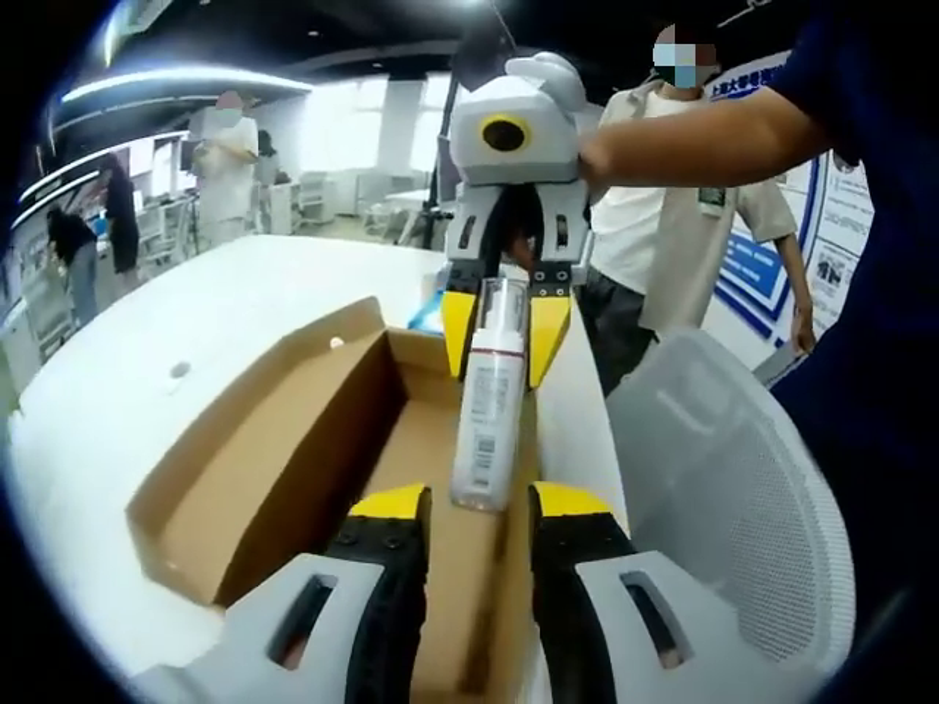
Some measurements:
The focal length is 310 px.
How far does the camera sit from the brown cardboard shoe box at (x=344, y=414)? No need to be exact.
23cm
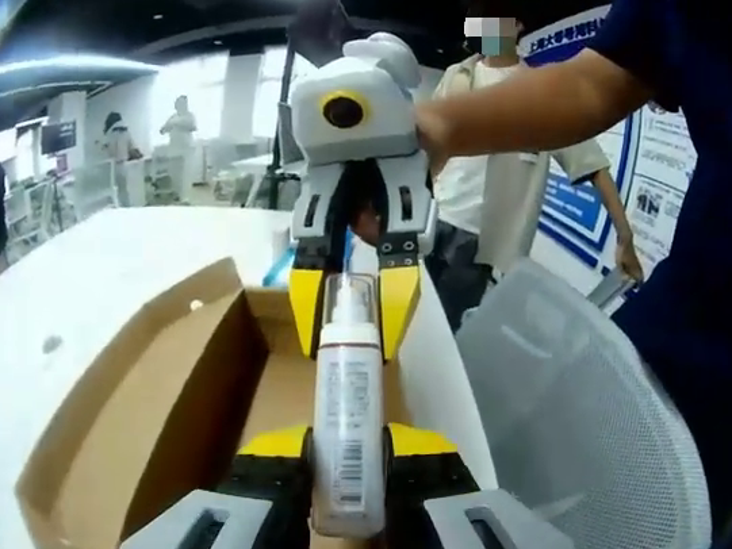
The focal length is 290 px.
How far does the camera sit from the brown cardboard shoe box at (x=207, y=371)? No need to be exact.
21cm
